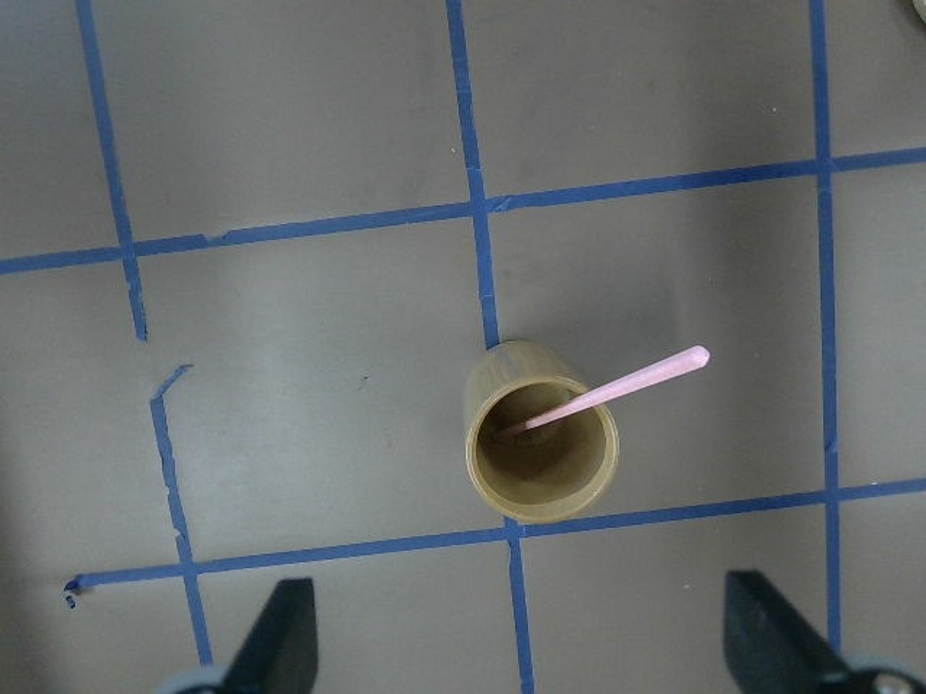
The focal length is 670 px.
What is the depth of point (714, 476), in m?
0.494
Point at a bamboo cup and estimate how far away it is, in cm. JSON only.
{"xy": [538, 456], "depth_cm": 44.8}
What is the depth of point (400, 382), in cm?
48.0
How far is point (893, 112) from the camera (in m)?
0.452
